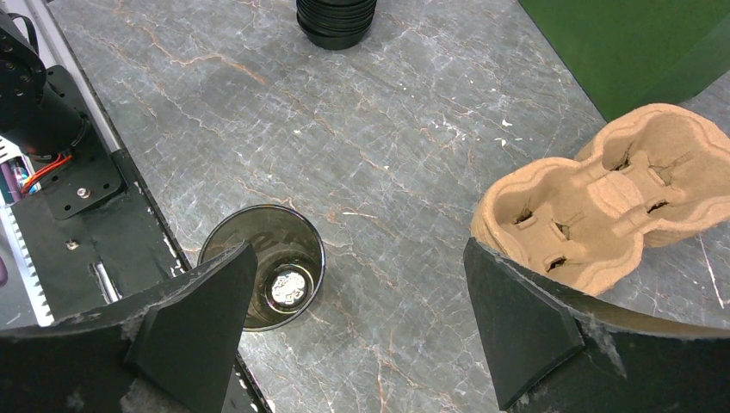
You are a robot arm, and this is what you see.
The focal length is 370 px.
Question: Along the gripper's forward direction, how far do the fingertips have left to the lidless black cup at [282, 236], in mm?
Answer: approx. 95 millimeters

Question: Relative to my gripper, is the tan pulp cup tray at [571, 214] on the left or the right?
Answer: right

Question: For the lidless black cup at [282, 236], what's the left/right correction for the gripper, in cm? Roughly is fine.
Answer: left by 6 centimeters

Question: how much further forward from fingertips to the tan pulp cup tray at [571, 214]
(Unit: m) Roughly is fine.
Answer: approx. 0.11 meters

